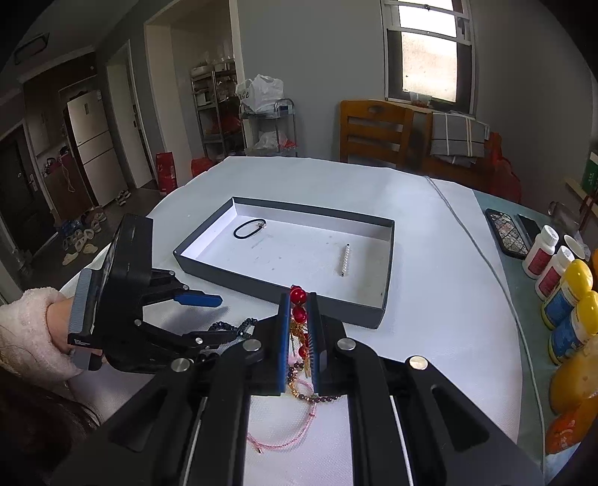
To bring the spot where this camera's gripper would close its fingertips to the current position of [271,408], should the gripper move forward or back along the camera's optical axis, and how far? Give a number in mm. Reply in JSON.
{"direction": "forward", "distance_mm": 49}

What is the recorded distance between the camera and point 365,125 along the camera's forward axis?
3.652ft

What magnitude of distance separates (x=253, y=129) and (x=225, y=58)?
1596 mm

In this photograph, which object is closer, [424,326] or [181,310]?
[424,326]

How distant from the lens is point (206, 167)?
89.82 inches

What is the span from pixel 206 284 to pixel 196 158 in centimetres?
256.2

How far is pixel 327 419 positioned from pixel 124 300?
0.20m

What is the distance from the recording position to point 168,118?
1.86 m

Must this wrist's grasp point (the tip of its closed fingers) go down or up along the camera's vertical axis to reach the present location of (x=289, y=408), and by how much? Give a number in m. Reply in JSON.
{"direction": "down", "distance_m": 0.118}

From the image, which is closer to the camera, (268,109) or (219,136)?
(268,109)

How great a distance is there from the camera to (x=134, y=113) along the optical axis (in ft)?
7.39

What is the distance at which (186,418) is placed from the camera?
0.04 meters

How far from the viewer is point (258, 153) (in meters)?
1.25

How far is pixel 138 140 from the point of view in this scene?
97.36 inches

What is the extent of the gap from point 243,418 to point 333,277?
0.27 meters

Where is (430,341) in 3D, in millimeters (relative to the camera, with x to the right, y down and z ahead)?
(154, 110, 215)

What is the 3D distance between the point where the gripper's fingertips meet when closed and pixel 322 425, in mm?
135

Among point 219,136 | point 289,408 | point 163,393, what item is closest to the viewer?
point 163,393

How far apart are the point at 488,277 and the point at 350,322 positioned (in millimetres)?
248

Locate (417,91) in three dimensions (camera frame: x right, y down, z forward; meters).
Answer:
(0.692, -0.883, 0.961)

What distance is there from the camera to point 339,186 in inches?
20.24

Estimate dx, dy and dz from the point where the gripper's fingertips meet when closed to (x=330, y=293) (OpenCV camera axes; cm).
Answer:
(4.2, 2.4, 15.4)

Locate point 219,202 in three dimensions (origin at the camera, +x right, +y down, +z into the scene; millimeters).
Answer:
(-175, -98, 499)

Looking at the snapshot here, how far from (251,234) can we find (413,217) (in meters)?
0.30

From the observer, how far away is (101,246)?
1.70 m

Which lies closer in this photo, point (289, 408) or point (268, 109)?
point (289, 408)

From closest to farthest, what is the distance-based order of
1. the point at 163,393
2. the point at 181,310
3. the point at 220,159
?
the point at 163,393 → the point at 181,310 → the point at 220,159
